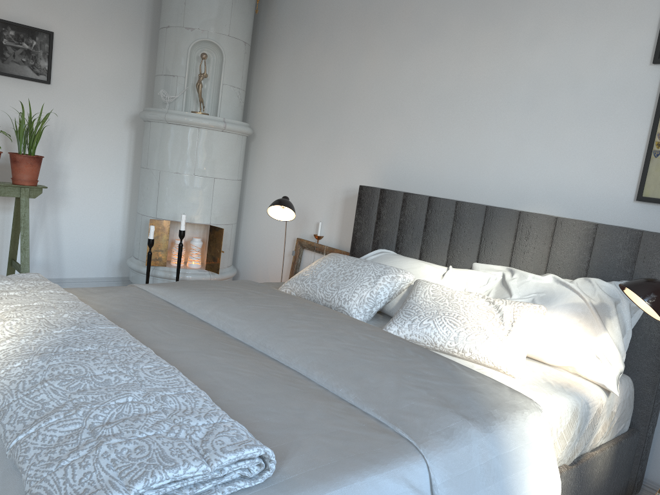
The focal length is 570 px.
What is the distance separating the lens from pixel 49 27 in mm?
3696

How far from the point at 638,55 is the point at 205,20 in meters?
2.56

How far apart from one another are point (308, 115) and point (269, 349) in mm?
2434

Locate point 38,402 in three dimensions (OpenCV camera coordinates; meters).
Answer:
(-0.58, 0.29, 1.13)

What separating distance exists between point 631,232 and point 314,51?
238 centimetres

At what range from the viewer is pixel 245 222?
171 inches

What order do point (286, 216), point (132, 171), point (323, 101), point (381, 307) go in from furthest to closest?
point (132, 171) > point (323, 101) > point (286, 216) > point (381, 307)

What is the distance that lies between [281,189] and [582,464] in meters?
2.73

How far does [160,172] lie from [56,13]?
3.98 feet

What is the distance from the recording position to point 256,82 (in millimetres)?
4237

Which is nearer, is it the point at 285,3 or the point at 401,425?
the point at 401,425

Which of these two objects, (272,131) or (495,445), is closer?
(495,445)

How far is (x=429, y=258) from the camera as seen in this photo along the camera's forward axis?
284 centimetres

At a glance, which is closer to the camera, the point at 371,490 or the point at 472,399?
the point at 371,490

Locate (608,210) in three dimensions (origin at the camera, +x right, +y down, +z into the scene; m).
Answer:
(1.15, -0.20, 2.36)

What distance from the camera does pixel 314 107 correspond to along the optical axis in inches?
148

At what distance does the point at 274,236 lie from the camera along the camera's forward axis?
4.08 meters

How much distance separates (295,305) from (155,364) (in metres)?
0.77

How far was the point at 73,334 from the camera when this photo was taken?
1450mm

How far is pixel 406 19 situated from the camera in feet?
10.4

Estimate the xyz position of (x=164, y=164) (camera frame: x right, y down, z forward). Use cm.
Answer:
(-109, -62, 376)

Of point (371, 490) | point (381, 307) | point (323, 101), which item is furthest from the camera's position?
point (323, 101)

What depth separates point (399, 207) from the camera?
2991mm
